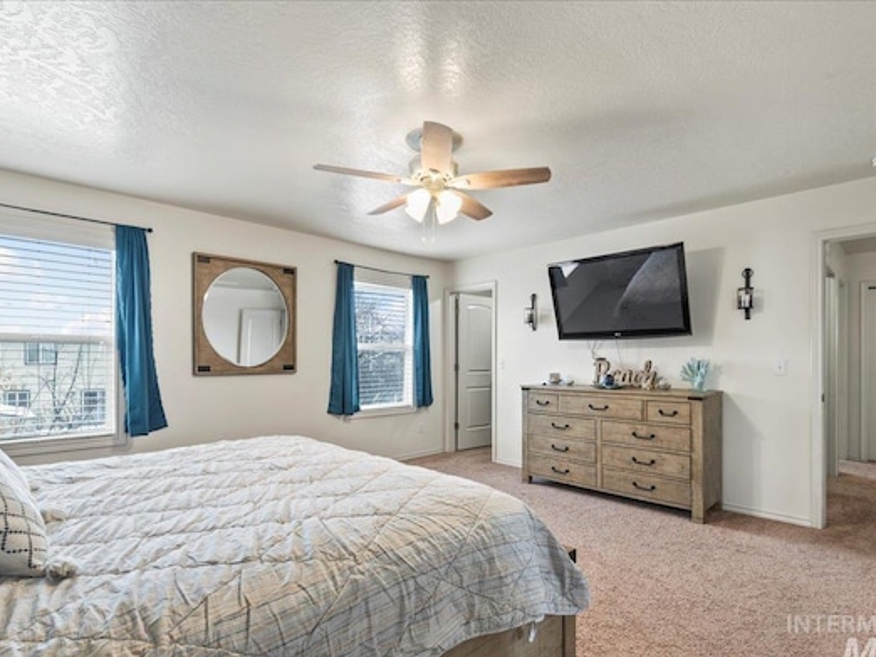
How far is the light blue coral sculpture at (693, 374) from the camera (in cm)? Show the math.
Edges: (701, 358), (692, 389)
Real span ≈ 25.4 cm
Span in pixels = √((701 − 692)² + (389 − 358)²) = 32 px
Focal length ≈ 470 px
Depth = focal length × real span ÷ span in pixels = 470 × 25.4 ÷ 32 = 373.1 cm
